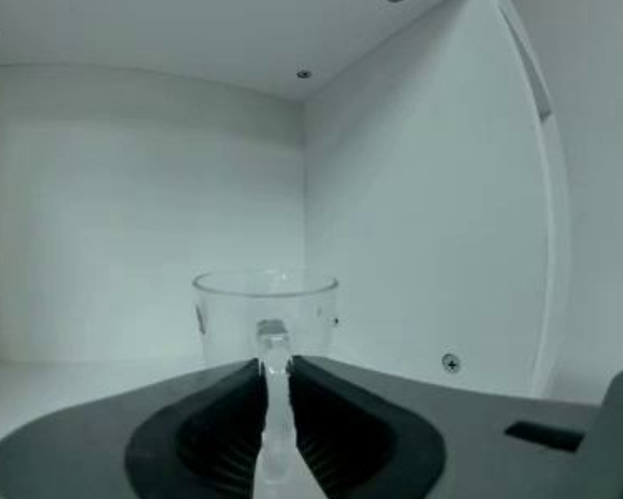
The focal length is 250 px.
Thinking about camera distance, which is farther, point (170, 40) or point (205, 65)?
point (205, 65)

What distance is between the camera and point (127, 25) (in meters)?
0.133

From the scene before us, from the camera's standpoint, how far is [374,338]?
0.237 meters

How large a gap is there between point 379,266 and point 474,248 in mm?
87

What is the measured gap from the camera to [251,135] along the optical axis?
272 millimetres

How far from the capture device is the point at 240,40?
0.186m

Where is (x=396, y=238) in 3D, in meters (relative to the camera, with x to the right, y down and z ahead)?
(0.073, -0.009, 0.216)

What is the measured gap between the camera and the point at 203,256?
247 millimetres

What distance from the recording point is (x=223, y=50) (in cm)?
19.6

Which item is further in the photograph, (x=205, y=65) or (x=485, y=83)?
(x=205, y=65)

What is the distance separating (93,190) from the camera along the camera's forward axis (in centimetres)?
18.0

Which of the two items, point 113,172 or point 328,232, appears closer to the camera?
point 113,172

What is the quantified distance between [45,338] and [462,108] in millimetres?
411

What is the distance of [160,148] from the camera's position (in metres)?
0.214

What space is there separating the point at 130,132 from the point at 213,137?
8.9 centimetres

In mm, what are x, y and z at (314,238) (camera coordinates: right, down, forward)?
(4, -13, 307)

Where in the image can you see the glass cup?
(266,303)

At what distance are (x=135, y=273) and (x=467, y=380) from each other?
298 mm
